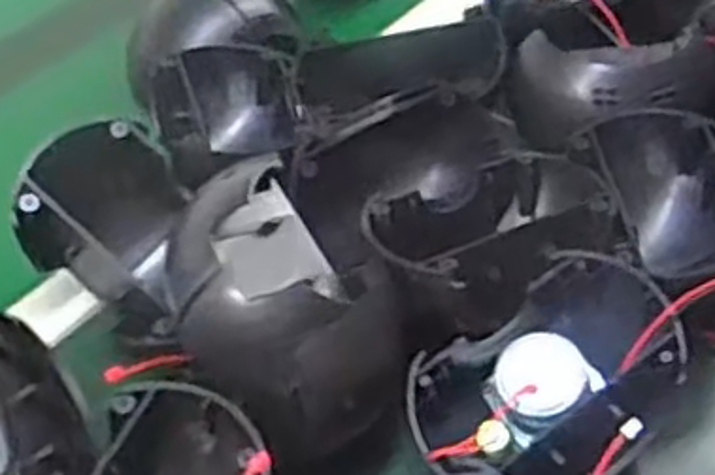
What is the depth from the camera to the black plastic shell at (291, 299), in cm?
56.0
